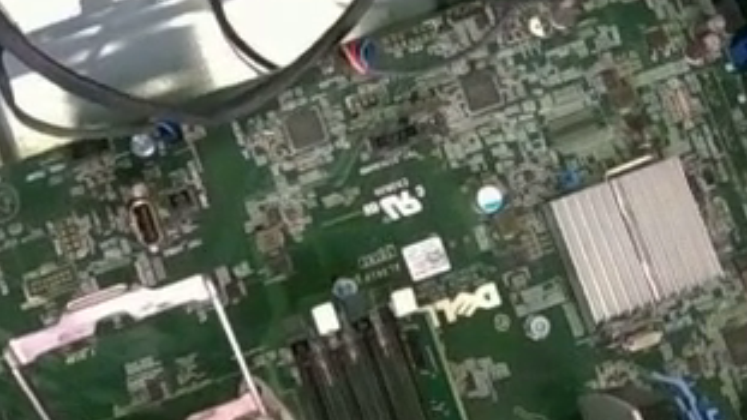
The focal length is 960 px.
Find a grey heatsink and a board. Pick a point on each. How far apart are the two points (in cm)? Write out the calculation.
Grey heatsink: pixel (632, 234), depth ≈ 29.9 cm
Board: pixel (375, 190), depth ≈ 31.0 cm
Difference across the image ≈ 8.1 cm
Depth difference = 31.0 − 29.9 = 1.1 cm
Distance = √(difference across the image² + depth difference²) = √(8.1² + 1.1²) = 8.2 cm
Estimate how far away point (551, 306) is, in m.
0.307
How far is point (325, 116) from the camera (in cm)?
31.2
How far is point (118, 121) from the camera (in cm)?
32.1
